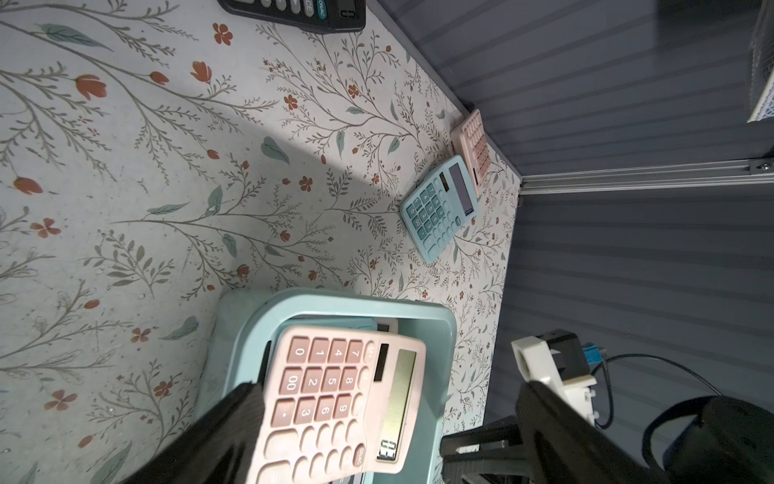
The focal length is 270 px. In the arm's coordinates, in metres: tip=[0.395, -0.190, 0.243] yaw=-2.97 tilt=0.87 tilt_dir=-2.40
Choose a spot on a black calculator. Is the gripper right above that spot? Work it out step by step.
Black calculator: pixel (315, 15)
Where the gripper would land: (214, 291)
Offset right in the image: about 0.089 m
Offset up in the image: about 0.260 m
Image right, in the arm's axes = (cos(yaw), sin(yaw)) = (cos(-2.97), sin(-2.97)) = (-0.985, -0.171)
Image up, in the arm's axes = (-sin(yaw), cos(yaw)) = (0.171, -0.985)
Move = offset right * image right + offset up * image up = 0.089 * (-0.985, -0.171) + 0.260 * (0.171, -0.985) = (-0.043, -0.271) m
Target = tip + move = (0.395, -0.190) + (-0.043, -0.271) = (0.352, -0.461) m
Distance to move = sqrt((-0.043)^2 + (-0.271)^2) = 0.274 m
Lined up (within 0.02 m)? 0.274 >= 0.02, so no
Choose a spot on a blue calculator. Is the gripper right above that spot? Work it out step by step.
Blue calculator: pixel (442, 204)
Where the gripper would land: (214, 291)
Offset right in the image: about 0.328 m
Offset up in the image: about 0.092 m
Image right, in the arm's axes = (cos(yaw), sin(yaw)) = (cos(-2.97), sin(-2.97)) = (-0.985, -0.171)
Image up, in the arm's axes = (-sin(yaw), cos(yaw)) = (0.171, -0.985)
Move = offset right * image right + offset up * image up = 0.328 * (-0.985, -0.171) + 0.092 * (0.171, -0.985) = (-0.307, -0.147) m
Target = tip + move = (0.395, -0.190) + (-0.307, -0.147) = (0.088, -0.337) m
Distance to move = sqrt((-0.307)^2 + (-0.147)^2) = 0.340 m
Lined up (within 0.02 m)? 0.340 >= 0.02, so no
